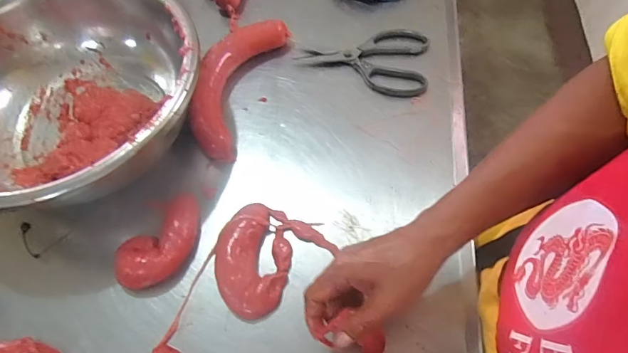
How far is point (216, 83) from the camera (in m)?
0.56
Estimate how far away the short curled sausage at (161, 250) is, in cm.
47.5
